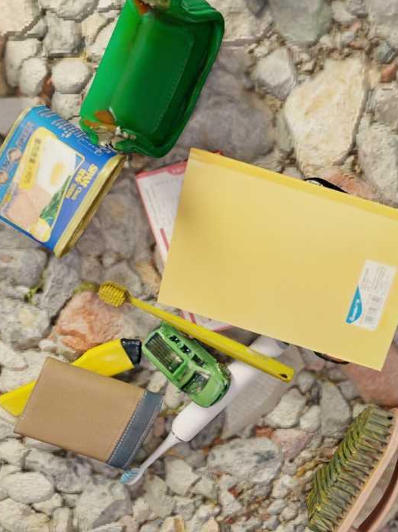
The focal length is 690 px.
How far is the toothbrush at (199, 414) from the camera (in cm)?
66.7
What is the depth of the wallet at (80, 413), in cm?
64.8
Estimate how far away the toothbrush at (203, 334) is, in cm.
61.8
